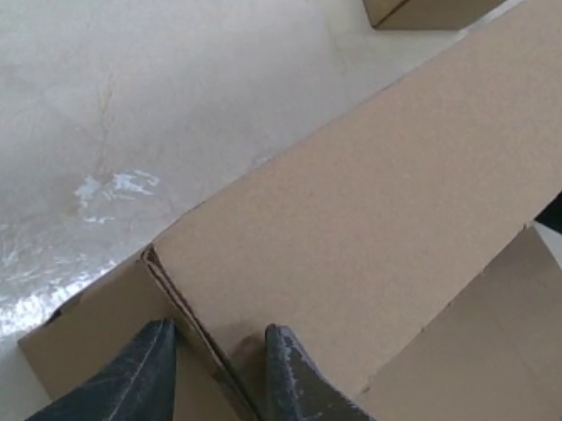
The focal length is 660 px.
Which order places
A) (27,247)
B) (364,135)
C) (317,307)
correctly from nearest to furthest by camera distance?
(317,307)
(364,135)
(27,247)

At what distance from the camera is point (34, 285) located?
0.981 ft

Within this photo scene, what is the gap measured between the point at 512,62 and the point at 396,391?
221mm

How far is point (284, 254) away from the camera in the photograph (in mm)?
160

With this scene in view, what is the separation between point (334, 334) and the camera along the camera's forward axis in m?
0.159

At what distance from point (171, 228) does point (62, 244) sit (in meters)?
0.182

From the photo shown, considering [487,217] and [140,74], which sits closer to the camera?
[487,217]

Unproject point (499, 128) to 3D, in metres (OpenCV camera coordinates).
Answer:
(0.069, -0.026, 0.210)

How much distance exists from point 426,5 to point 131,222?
25.3 cm

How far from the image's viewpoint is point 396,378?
38.3 cm

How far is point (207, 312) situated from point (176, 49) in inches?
10.33

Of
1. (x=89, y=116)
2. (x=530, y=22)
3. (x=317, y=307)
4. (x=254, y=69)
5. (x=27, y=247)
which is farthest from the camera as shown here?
(x=254, y=69)

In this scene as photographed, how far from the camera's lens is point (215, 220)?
0.507 feet

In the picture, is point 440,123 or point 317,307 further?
point 440,123

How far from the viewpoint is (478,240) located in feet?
0.625

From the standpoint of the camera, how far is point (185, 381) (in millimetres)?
161

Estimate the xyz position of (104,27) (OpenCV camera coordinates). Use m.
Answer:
(-0.097, -0.100, 0.358)

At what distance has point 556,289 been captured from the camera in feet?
1.555

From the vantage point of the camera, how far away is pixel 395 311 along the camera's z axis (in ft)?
0.556

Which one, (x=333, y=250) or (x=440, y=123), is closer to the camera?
(x=333, y=250)

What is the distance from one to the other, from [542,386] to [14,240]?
34.6 cm

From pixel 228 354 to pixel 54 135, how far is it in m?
0.218

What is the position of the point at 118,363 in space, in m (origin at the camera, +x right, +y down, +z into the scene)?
(-0.028, 0.027, 0.112)
